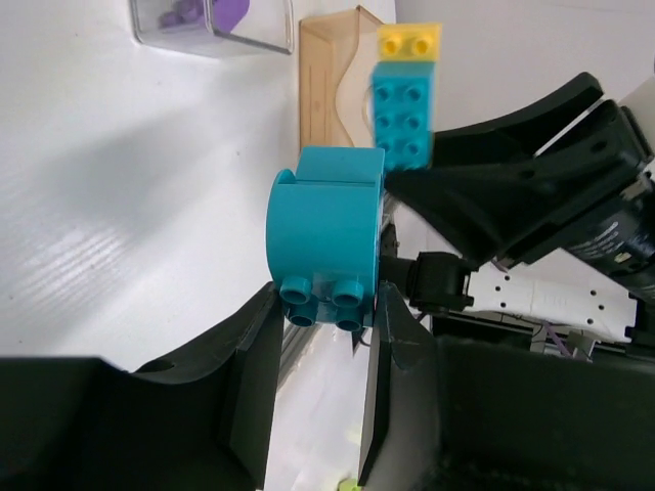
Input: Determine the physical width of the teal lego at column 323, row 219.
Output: Roughly 3.3 cm
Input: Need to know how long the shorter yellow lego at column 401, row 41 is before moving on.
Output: Roughly 3.1 cm
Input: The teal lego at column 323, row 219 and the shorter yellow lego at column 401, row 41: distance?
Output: Roughly 13.9 cm
